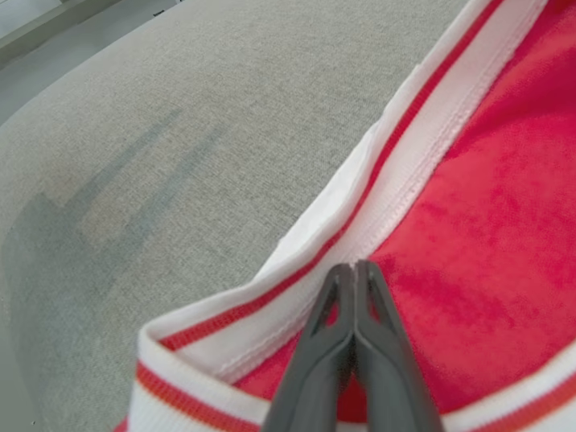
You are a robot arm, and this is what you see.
> Which would the camera see as farther away: point x=109, y=171 or point x=283, y=136?
The farther one is point x=109, y=171.
> From the camera's point of view, which is nearer: point x=67, y=12 or point x=249, y=234?
Point x=249, y=234 is the nearer one.
> How far away from the viewer does point x=287, y=145 sit, in cm?
18.9 cm.
> From where this photo was taken, how far away is point x=258, y=203, in cm?
About 17.0 cm.
> Q: distance between point x=249, y=234 and point x=66, y=104, in cm?
Approximately 24.7 cm.
> how far away is point x=283, y=136 from point x=67, y=12
Report lengths in cm.
Around 195.3 cm.
> Report the depth value at point x=66, y=104. Report lengths in cm.
Estimated at 32.9 cm.
